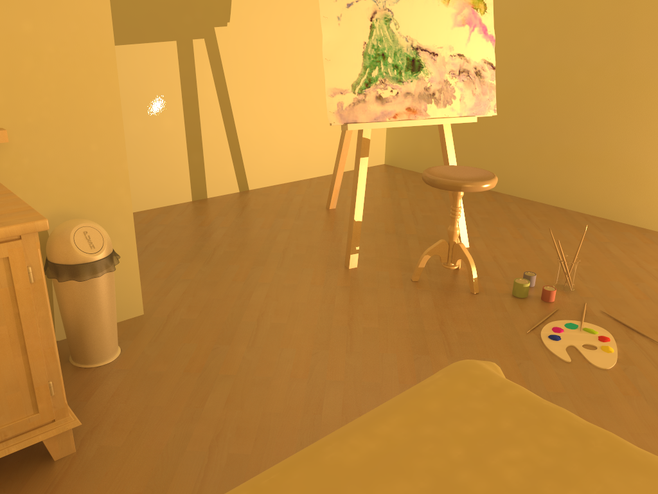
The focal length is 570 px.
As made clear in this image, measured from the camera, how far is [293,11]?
4.19 meters

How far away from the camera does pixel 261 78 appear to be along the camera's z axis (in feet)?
13.7

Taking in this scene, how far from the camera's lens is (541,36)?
12.9 ft

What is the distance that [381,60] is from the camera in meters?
2.82

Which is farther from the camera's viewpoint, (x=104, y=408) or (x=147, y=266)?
(x=147, y=266)

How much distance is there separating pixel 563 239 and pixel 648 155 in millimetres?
793

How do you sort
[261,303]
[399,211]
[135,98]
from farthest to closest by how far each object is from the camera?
[399,211], [135,98], [261,303]

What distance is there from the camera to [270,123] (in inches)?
170

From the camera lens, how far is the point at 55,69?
6.46 ft

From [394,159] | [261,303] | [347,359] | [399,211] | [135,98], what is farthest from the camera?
[394,159]

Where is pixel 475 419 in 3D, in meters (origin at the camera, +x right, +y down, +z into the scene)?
(0.30, 0.36, 1.18)

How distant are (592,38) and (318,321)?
2.71m

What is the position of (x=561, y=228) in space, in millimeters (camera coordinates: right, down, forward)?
(1498, -118, 3665)

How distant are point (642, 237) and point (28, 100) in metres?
3.39

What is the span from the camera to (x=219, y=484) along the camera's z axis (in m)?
1.57

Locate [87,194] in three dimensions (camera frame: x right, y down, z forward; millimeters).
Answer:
(-918, -199, 2162)

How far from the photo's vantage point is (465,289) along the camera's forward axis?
9.11ft

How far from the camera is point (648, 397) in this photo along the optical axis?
6.49 ft

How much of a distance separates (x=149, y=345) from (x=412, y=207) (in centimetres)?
231

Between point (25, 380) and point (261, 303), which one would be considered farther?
point (261, 303)

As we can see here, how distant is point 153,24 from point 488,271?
250 centimetres

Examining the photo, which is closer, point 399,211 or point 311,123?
point 399,211

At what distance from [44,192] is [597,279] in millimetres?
2576
